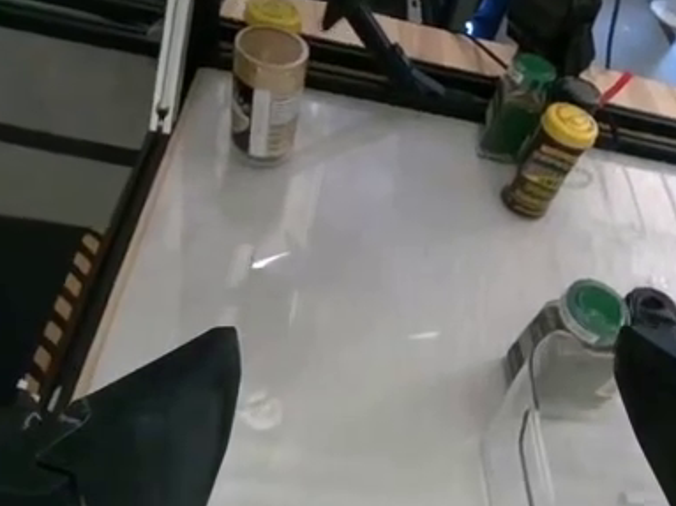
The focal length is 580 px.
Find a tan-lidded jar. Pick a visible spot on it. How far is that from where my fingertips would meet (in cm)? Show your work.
Where the fingertips would meet: pixel (442, 361), depth ~ 10.9 cm
Tan-lidded jar: pixel (270, 50), depth ~ 45.6 cm
Forward = object depth - fingertip depth = 45.6 - 10.9 = 34.7 cm
Right of the fingertips ~ -10.2 cm
Down from the fingertips ~ -18.7 cm
Distance = sqrt(forward**2 + right**2 + down**2) = sqrt(34.7**2 + (-10.2)**2 + (-18.7)**2) = 40.7 cm
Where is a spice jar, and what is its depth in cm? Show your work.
Pixel: (518, 103)
Opposite edges: (494, 158), (538, 56)
Size in the image = sqrt((538 - 494)**2 + (158 - 56)**2) = 111 px
True size ~ 10.8 cm
Distance from the camera = focal length * true size / size in the image = 580 * 10.8 / 111 = 56.4 cm
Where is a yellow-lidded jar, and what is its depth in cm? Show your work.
Pixel: (563, 136)
Opposite edges: (513, 211), (581, 110)
Size in the image = sqrt((581 - 513)**2 + (211 - 110)**2) = 122 px
True size ~ 11.2 cm
Distance from the camera = focal length * true size / size in the image = 580 * 11.2 / 122 = 53.2 cm
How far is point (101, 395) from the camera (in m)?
0.075
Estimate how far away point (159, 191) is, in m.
0.483
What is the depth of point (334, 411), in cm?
40.2
